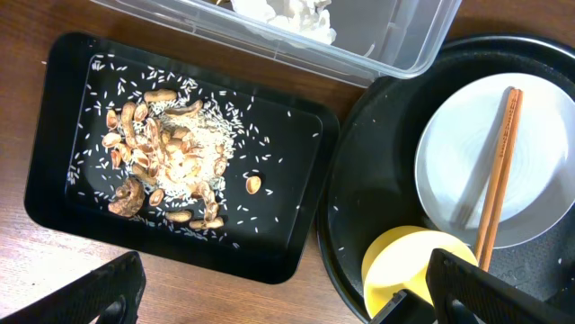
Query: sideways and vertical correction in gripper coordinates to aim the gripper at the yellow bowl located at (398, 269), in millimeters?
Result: The sideways and vertical offset from the gripper's axis to the yellow bowl located at (398, 269) is 125 millimeters to the right and 180 millimeters down.
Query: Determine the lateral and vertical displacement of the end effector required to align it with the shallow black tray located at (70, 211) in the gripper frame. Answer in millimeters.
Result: It's 234 millimeters to the left and 113 millimeters down in the gripper's frame.
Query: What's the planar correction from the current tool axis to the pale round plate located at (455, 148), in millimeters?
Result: To center the pale round plate located at (455, 148) on the tool axis, the gripper moves 185 millimeters to the right and 54 millimeters down.
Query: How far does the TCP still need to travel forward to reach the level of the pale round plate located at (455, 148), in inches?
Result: The pale round plate located at (455, 148): 8.8 inches.
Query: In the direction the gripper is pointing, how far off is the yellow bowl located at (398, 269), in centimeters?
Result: Approx. 17.0 centimeters.
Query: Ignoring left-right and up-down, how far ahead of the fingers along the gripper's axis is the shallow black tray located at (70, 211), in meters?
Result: 0.185 meters.
